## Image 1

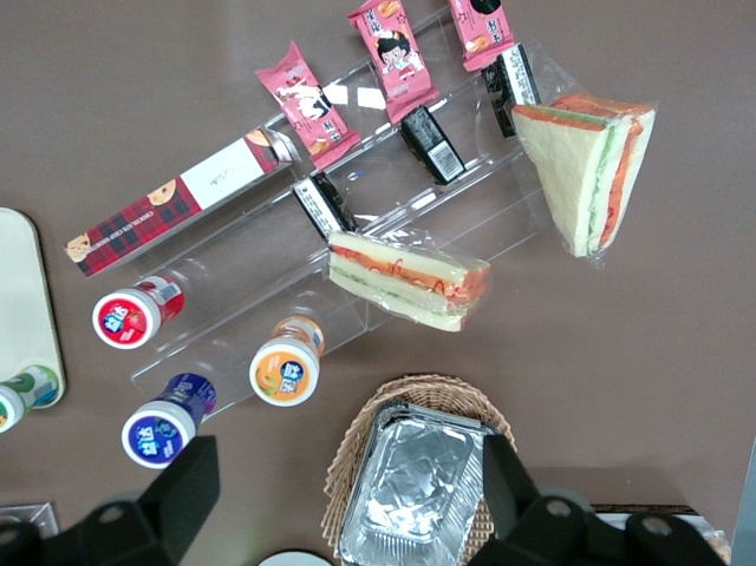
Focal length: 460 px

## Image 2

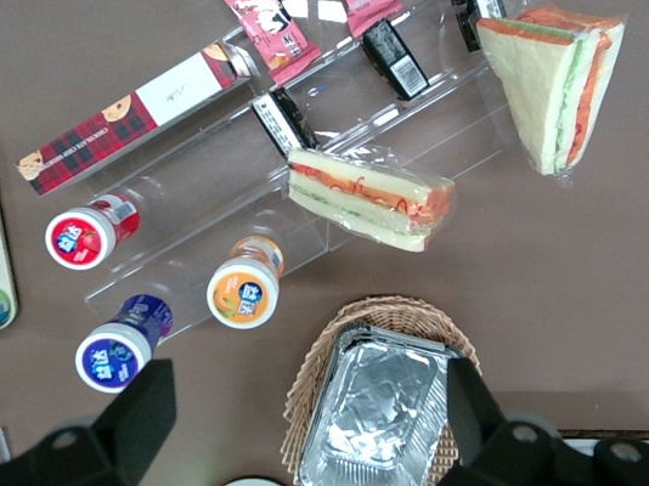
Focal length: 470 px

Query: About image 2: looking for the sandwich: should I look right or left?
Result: right
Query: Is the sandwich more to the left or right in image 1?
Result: right
